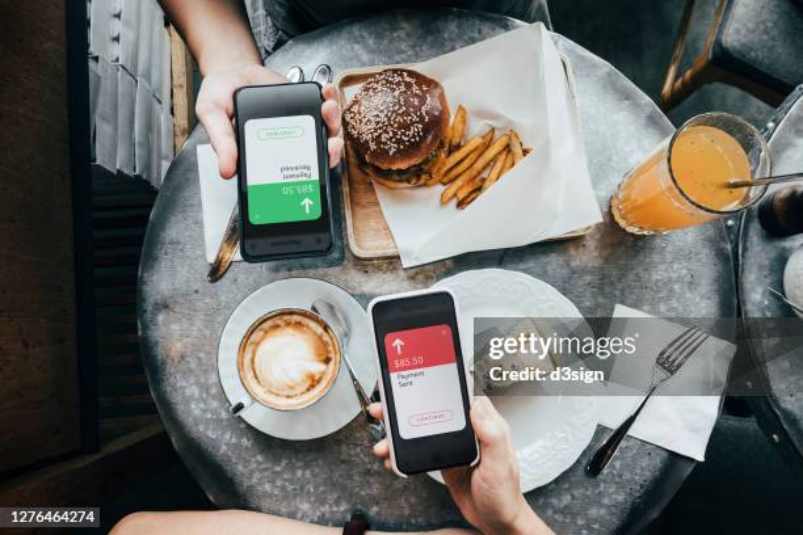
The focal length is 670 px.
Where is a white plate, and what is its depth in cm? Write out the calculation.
Pixel: (526, 416)
Endpoints: (492, 269), (560, 471)
Span in the image = √((560 - 492)² + (471 - 269)²) = 213 px
Real span ≈ 18.6 cm
Distance = focal length × real span / span in the image = 670 × 18.6 / 213 = 58.5 cm
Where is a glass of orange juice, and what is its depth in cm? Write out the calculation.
Pixel: (693, 176)
Endpoints: (616, 219), (762, 137)
Span in the image = √((762 - 616)² + (219 - 137)²) = 167 px
Real span ≈ 14.4 cm
Distance = focal length × real span / span in the image = 670 × 14.4 / 167 = 57.8 cm
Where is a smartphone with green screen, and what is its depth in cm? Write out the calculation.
Pixel: (282, 172)
Endpoints: (278, 84), (286, 257)
Span in the image = √((286 - 278)² + (257 - 84)²) = 173 px
Real span ≈ 14.8 cm
Distance = focal length × real span / span in the image = 670 × 14.8 / 173 = 57.3 cm
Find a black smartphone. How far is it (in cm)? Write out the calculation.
Pixel: (423, 382)
Endpoints: (410, 293), (436, 468)
Span in the image = √((436 - 410)² + (468 - 293)²) = 177 px
Real span ≈ 14.0 cm
Distance = focal length × real span / span in the image = 670 × 14.0 / 177 = 53.0 cm
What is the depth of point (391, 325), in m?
0.532
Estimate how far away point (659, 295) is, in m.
0.603
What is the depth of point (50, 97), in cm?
72.3
